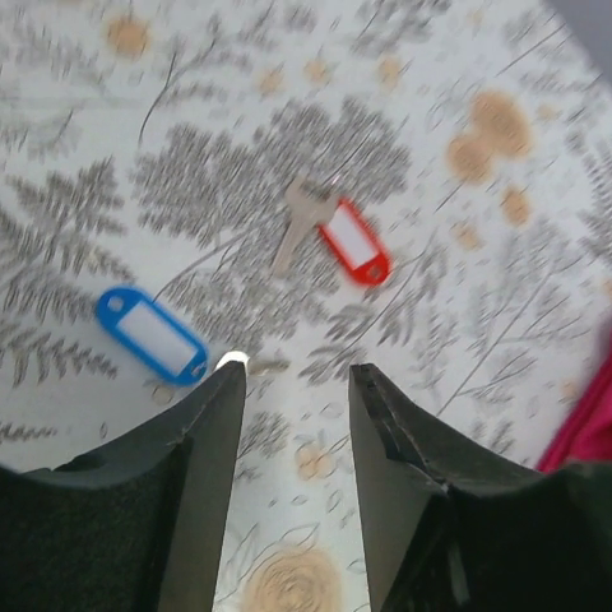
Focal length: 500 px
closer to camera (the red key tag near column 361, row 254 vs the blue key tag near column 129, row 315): blue key tag
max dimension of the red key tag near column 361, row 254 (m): 0.039
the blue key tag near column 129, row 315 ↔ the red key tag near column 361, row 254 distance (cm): 10.7
